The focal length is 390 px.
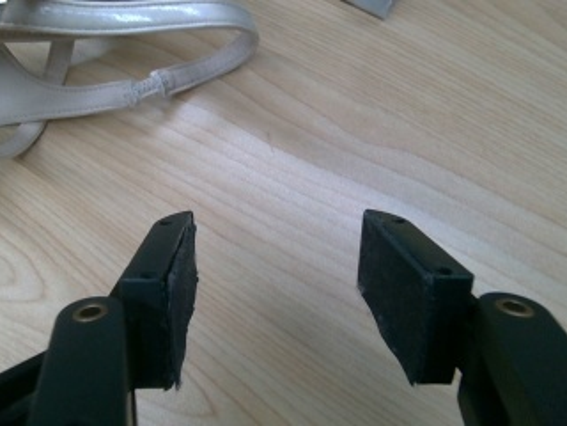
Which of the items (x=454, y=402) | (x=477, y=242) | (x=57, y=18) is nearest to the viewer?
(x=57, y=18)

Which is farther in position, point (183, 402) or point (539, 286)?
point (539, 286)

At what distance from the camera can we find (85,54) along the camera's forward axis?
0.17 meters

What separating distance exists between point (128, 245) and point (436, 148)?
0.442 feet

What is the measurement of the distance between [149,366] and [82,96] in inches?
4.88

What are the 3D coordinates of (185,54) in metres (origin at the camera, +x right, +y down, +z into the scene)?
(-0.046, -0.074, 0.176)

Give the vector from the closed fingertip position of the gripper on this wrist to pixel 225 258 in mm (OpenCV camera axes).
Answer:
(-21, 11, 35)

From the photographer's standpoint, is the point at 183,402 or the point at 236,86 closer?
the point at 183,402

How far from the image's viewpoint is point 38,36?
0.12 metres

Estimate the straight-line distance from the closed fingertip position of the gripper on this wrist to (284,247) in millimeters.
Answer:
39

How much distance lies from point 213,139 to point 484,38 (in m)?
0.14

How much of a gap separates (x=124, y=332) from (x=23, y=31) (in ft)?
0.37

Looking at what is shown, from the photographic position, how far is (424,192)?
16.4 centimetres

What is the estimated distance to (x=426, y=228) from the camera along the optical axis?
0.16 m

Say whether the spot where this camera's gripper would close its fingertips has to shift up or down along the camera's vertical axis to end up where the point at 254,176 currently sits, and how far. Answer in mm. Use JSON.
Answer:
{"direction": "up", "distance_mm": 22}

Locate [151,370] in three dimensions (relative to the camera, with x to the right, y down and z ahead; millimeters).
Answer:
(-25, 30, 71)

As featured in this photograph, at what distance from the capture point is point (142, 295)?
0.07 m

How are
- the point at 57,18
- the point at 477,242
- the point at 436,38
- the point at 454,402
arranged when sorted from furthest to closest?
the point at 436,38 > the point at 477,242 > the point at 454,402 > the point at 57,18

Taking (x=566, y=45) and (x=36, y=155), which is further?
(x=566, y=45)

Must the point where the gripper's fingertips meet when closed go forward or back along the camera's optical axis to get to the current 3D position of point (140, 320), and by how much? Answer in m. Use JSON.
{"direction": "back", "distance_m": 0.044}

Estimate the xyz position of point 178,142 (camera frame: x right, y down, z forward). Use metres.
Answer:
(-0.045, -0.030, 0.161)

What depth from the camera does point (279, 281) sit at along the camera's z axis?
5.79 inches

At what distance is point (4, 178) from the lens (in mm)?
149

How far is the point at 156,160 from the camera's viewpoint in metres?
0.16

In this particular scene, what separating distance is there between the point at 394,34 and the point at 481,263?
112 millimetres

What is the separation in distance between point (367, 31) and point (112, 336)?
181 millimetres

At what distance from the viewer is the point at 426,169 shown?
16.8cm
